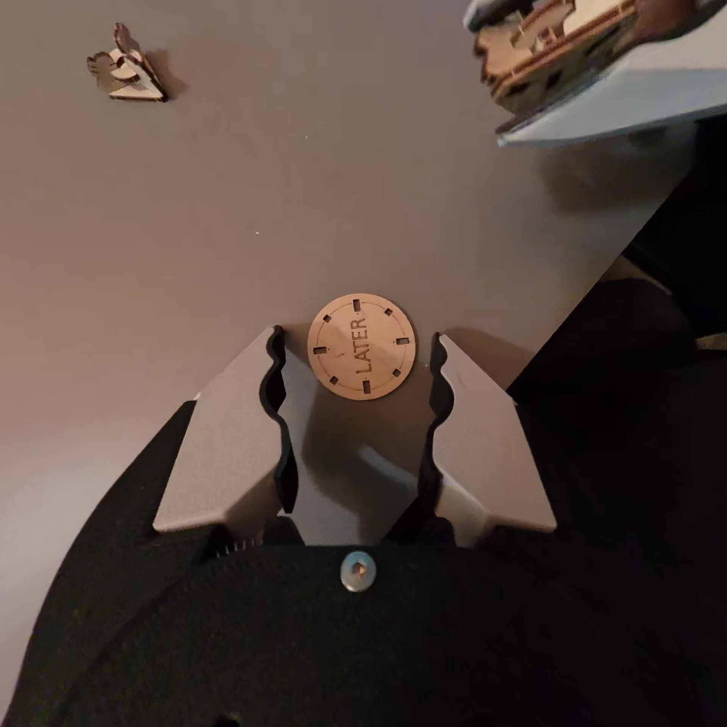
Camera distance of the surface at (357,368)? 5.9in
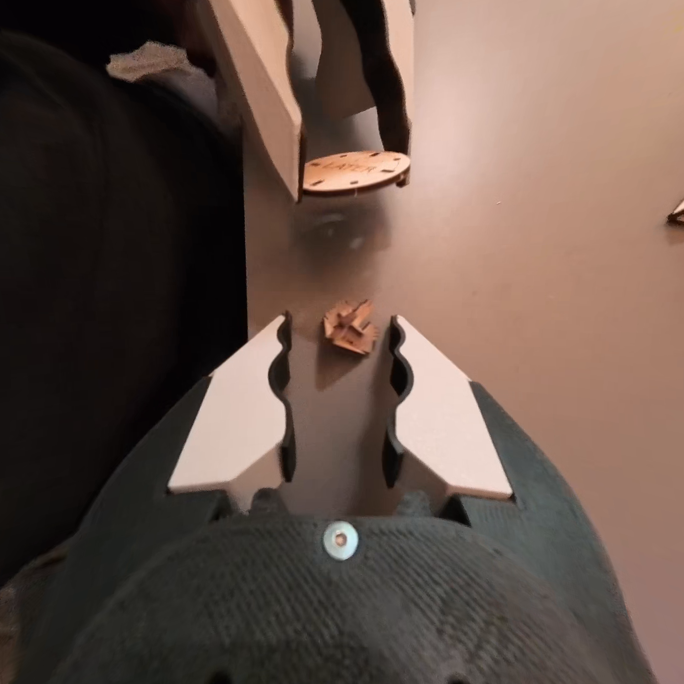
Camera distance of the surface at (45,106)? 5.3in
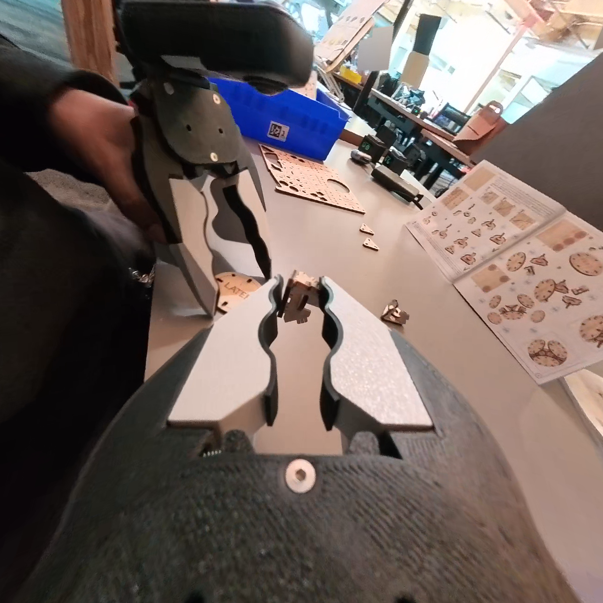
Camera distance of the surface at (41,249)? 6.2in
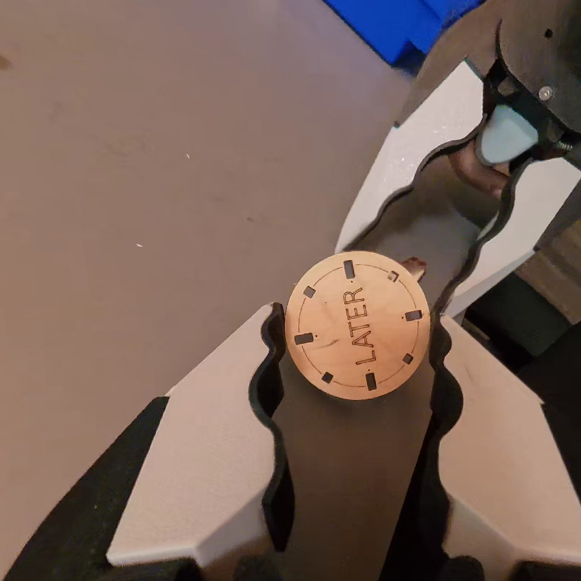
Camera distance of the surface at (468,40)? 7.2in
